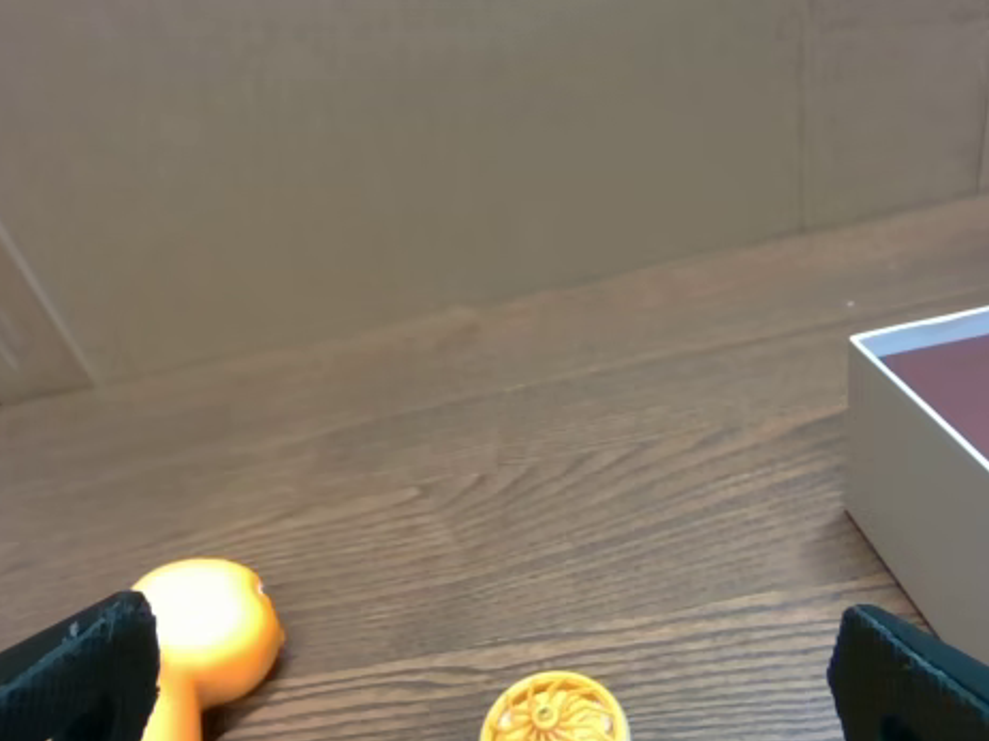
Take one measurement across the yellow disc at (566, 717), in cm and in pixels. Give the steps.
Actual size ≈ 4.8 cm
Opposite edges: (485, 717), (624, 717)
Size in the image = 624 − 485 = 139 px
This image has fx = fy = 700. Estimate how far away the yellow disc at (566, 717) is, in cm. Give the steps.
Depth = focal length × actual size / size in the image = 700 × 4.8 / 139 = 24.2 cm
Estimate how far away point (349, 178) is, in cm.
55.7
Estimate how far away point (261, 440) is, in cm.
49.3
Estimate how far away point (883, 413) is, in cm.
26.4
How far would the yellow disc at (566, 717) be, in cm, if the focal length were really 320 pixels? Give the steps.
Depth = focal length × actual size / size in the image = 320 × 4.8 / 139 = 11.1 cm
